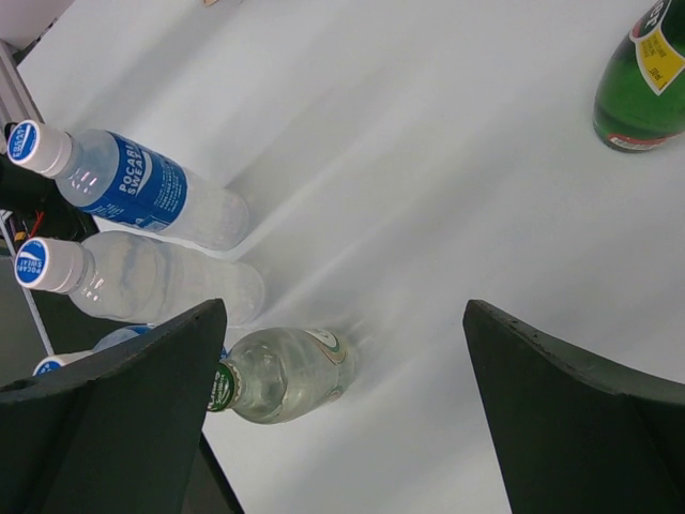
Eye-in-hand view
how far do the fingers have to go forward to get to the beverage located at (279, 374) 2.5cm.
Lateral offset direction of the green bottle located at (640, 93) relative to the TCP: left or right? Right.
The distance from the gripper fingertips to the Pocari Sweat bottle located at (122, 182) is what? 22.2cm.
left or right of the jaws: the beverage located at (279, 374) Left.
